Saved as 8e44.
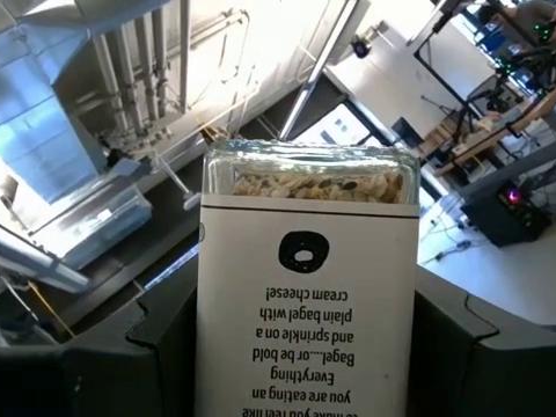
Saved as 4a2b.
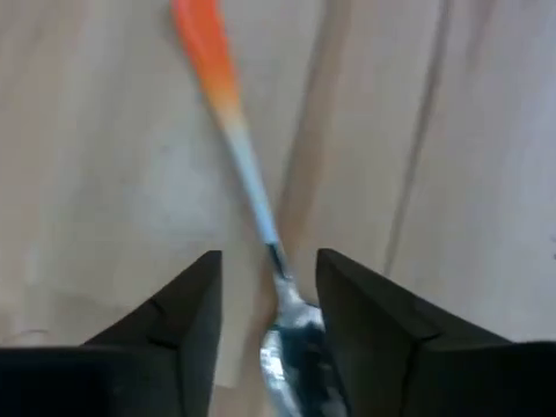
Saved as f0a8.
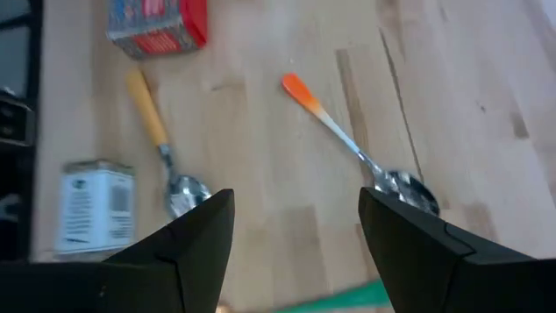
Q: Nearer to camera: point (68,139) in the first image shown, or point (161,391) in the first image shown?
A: point (161,391) in the first image shown
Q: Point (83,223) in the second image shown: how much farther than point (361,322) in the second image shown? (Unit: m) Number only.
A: 0.05
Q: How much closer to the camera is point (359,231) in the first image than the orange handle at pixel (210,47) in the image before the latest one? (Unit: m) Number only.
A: 0.07
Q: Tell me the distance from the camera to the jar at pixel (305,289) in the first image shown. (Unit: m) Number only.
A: 0.07
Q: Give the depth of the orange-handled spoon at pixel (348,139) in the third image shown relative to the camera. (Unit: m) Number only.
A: 0.24
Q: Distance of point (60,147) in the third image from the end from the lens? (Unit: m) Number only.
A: 2.40
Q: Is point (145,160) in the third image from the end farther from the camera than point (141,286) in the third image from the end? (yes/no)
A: No
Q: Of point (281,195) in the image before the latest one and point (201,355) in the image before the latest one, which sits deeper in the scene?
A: point (281,195) in the image before the latest one
